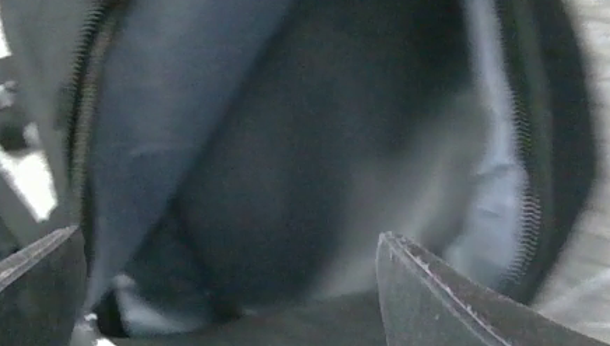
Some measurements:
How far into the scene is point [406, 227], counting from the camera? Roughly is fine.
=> 300 millimetres
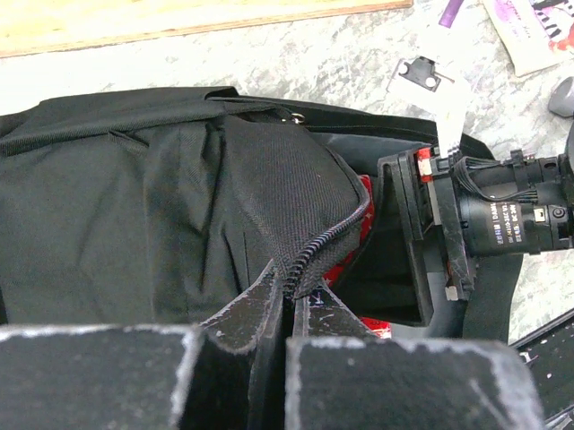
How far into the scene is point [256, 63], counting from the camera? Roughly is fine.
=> 385 millimetres
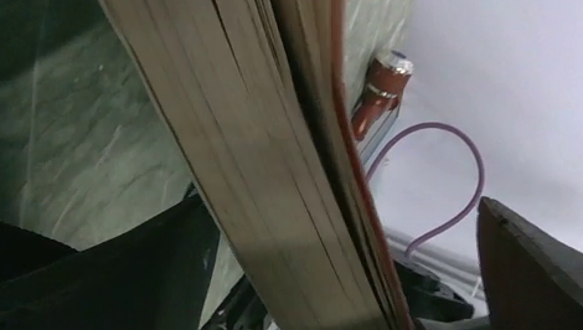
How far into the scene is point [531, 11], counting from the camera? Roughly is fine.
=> 522 millimetres
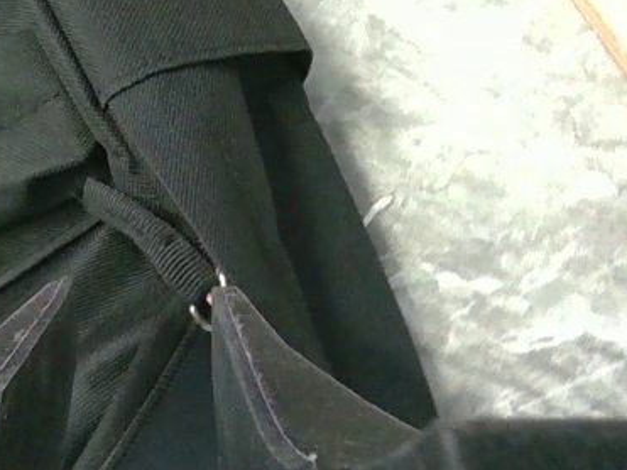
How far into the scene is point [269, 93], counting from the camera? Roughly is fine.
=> 199 millimetres
